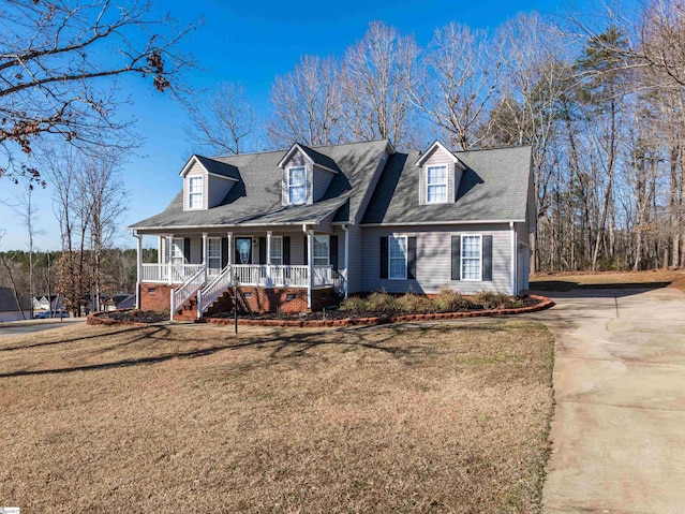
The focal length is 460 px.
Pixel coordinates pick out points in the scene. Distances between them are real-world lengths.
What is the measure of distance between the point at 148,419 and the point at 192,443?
50.9 inches

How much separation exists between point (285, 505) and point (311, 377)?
4.15 meters

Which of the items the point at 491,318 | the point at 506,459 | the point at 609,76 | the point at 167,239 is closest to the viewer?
the point at 506,459

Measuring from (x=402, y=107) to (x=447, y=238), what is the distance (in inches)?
758

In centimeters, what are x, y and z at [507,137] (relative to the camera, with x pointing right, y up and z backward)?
(1232, 888, -3414)

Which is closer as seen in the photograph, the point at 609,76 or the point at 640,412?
the point at 640,412

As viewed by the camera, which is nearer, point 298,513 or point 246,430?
point 298,513

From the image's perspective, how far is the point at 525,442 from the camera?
4760 millimetres

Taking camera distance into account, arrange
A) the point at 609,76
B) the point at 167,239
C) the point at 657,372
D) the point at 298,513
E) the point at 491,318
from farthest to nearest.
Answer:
1. the point at 167,239
2. the point at 491,318
3. the point at 609,76
4. the point at 657,372
5. the point at 298,513

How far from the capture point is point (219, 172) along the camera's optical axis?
1971cm

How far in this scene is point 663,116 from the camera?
20.6 m

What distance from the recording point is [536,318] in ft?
40.0

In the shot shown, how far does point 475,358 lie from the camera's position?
27.5 feet

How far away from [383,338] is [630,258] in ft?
118

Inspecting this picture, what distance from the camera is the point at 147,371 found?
29.1ft

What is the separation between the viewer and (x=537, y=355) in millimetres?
8286

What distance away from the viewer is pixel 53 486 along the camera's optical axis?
4.30 metres

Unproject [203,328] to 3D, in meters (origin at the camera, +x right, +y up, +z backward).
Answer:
(-4.01, -2.07, -13.16)

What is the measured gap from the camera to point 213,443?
5.14 meters

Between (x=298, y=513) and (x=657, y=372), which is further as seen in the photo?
(x=657, y=372)

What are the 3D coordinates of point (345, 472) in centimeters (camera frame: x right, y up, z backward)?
(3, -202, -428)

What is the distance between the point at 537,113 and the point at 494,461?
33371 millimetres

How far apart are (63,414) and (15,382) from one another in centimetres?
299
